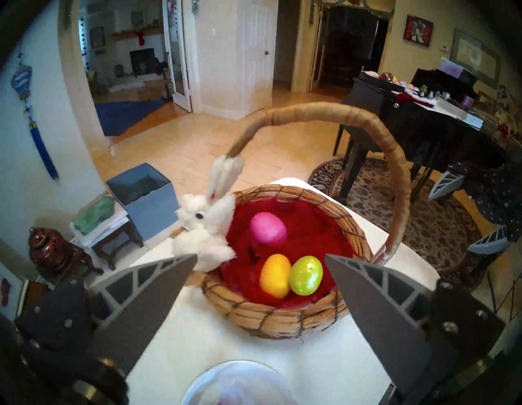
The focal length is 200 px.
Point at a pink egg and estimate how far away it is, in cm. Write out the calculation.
Pixel: (268, 231)
Edges: (250, 228), (285, 227)
Size in the image = √((285 - 250)² + (228 - 227)²) = 35 px
True size ≈ 4.8 cm
Depth = focal length · true size / size in the image = 200 · 4.8 / 35 = 27.4 cm
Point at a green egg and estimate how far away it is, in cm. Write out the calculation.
Pixel: (305, 275)
Edges: (299, 295), (312, 256)
Size in the image = √((312 - 299)² + (295 - 256)²) = 41 px
True size ≈ 4.4 cm
Depth = focal length · true size / size in the image = 200 · 4.4 / 41 = 21.5 cm
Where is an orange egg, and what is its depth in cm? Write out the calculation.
Pixel: (275, 276)
Edges: (273, 296), (276, 254)
Size in the image = √((276 - 273)² + (296 - 254)²) = 42 px
True size ≈ 4.8 cm
Depth = focal length · true size / size in the image = 200 · 4.8 / 42 = 22.9 cm
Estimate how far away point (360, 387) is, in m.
0.220
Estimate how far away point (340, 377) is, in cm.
23.3
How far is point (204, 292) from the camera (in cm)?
20.8
